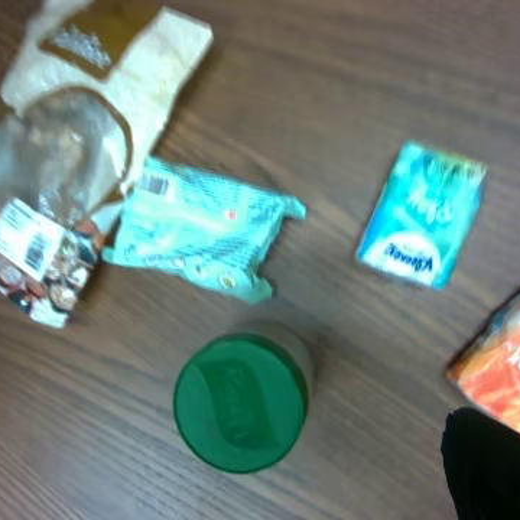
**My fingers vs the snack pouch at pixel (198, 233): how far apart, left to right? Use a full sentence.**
Compared with the fingertips, the snack pouch at pixel (198, 233) sits off to the side by 1.6 cm to the left.

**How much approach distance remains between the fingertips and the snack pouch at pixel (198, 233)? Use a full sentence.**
The approach-axis offset between the TCP and the snack pouch at pixel (198, 233) is 20.8 cm.

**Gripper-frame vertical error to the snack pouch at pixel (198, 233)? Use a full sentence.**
The gripper's vertical error to the snack pouch at pixel (198, 233), expressed in its own frame, is 3.9 cm down.

